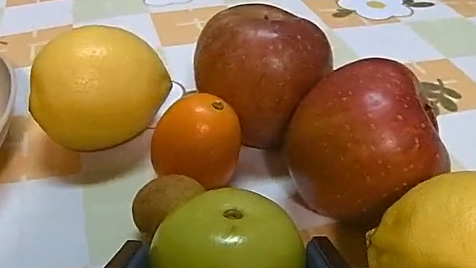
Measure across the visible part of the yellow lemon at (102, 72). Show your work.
True size ~ 5.7 cm
Edges: (59, 144), (128, 32)
Size in the image = sqrt((128 - 59)**2 + (144 - 32)**2) = 132 px
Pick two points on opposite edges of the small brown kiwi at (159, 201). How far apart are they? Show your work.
True size ~ 2.5 cm
Edges: (135, 223), (187, 177)
Size in the image = sqrt((187 - 135)**2 + (223 - 177)**2) = 69 px
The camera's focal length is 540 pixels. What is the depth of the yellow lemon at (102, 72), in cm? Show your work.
Distance = focal length * true size / size in the image = 540 * 5.7 / 132 = 23.3 cm
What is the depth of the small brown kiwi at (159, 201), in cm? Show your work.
Distance = focal length * true size / size in the image = 540 * 2.5 / 69 = 19.6 cm
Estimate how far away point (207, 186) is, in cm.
20.8
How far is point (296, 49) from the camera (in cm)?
21.7
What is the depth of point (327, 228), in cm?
20.5
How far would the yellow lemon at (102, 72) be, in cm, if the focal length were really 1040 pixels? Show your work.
Distance = focal length * true size / size in the image = 1040 * 5.7 / 132 = 44.9 cm
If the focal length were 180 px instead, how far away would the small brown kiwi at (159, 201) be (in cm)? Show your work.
Distance = focal length * true size / size in the image = 180 * 2.5 / 69 = 6.5 cm
